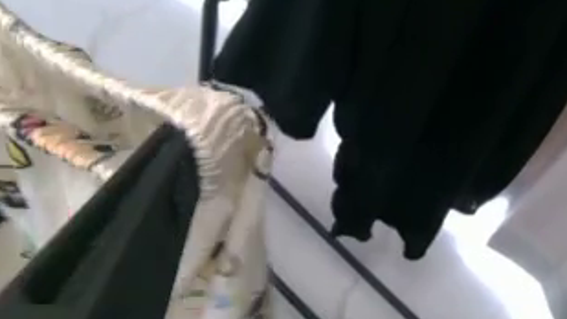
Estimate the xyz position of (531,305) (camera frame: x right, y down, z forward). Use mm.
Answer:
(507, 301, 1164)

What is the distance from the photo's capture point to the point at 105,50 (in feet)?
4.486

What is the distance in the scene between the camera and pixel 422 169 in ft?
2.306

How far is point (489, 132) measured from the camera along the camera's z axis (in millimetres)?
630

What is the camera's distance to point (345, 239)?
120.8cm

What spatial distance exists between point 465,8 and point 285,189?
775mm

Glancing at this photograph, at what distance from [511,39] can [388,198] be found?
0.942 feet

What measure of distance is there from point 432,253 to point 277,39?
763 millimetres

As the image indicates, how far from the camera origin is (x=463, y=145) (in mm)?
656

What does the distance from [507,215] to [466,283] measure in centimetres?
16.4

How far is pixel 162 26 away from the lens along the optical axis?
1413 mm

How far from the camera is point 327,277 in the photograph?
116.8cm

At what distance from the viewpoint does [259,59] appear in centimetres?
61.2

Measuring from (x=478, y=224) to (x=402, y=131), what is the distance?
0.668m

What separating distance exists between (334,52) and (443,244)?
75.7 cm

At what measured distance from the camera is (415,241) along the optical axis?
2.689 ft

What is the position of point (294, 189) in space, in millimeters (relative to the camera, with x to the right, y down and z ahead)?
(27, 61, 1247)

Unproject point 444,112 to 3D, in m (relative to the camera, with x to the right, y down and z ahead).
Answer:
(0.177, -0.052, 0.632)
